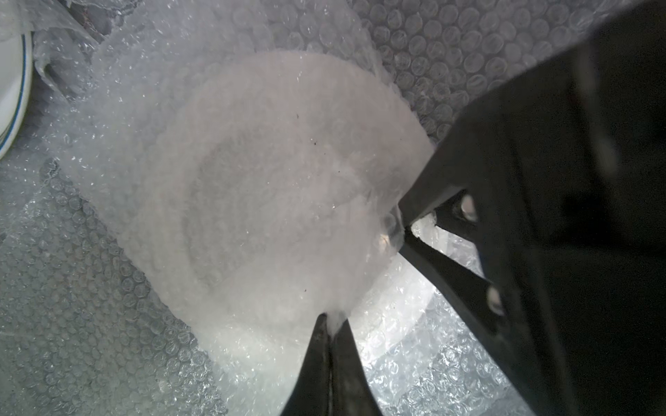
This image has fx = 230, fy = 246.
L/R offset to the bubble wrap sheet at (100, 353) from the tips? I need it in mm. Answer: Left: 182 millimeters.
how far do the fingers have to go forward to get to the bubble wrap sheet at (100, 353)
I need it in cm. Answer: About 5.1 centimeters.
